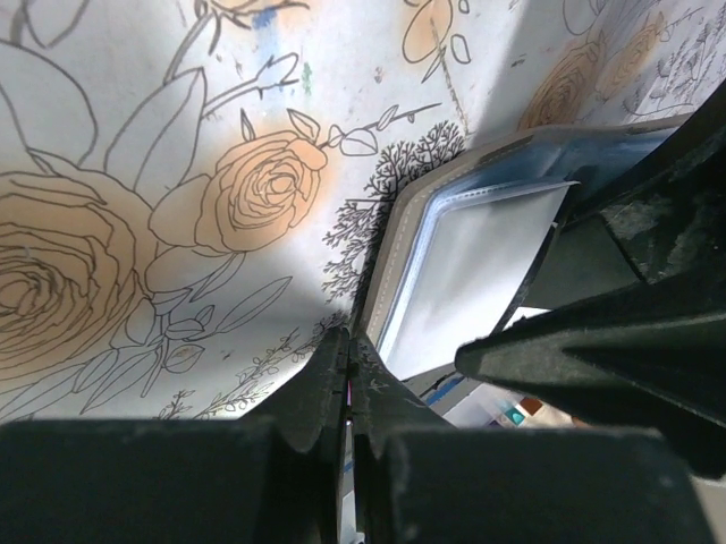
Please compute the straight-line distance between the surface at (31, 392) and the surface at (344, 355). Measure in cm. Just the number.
6.5
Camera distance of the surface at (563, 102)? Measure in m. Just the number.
0.152
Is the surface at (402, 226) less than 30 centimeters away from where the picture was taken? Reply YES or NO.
YES
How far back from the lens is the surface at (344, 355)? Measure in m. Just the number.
0.121
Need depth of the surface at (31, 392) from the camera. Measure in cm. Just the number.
8.1
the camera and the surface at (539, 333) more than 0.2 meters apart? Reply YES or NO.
NO
